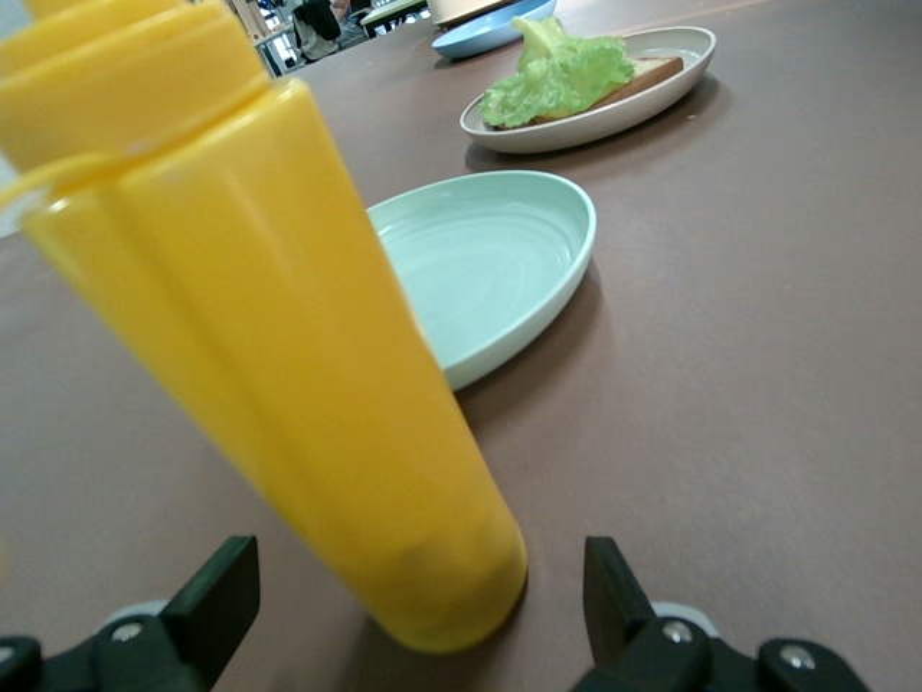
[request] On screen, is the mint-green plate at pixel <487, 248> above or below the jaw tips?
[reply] Above.
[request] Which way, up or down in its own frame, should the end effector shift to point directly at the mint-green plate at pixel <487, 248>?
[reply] Up.
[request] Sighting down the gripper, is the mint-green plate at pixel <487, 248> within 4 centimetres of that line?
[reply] No.
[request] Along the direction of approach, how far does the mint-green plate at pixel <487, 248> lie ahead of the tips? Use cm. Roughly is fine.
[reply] Roughly 16 centimetres.
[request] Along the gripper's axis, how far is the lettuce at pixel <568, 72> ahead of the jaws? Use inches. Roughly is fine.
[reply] Roughly 11 inches.
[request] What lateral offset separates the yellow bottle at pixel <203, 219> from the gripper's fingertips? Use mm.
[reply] Left by 26 millimetres.
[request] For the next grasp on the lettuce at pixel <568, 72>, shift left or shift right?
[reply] Right.
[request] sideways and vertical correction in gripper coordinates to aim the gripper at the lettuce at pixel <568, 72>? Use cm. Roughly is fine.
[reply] Right by 9 centimetres, up by 23 centimetres.
